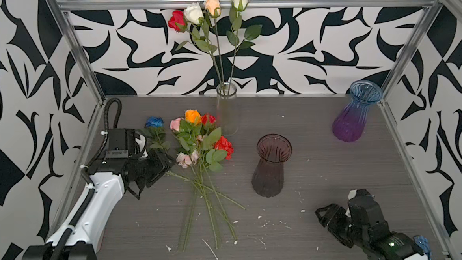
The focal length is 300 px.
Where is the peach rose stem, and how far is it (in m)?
(213, 5), 0.888 m
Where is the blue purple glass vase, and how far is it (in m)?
(363, 93), 1.011 m
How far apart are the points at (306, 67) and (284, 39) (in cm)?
16.7
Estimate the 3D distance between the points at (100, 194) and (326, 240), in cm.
64.5
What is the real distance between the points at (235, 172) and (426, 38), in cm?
80.6
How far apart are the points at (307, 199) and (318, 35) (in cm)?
58.5
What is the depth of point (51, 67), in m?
0.97
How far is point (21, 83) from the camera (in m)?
0.82
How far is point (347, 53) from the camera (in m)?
1.14
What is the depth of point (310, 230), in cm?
89.5
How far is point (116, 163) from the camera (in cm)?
62.0
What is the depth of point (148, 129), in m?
1.08
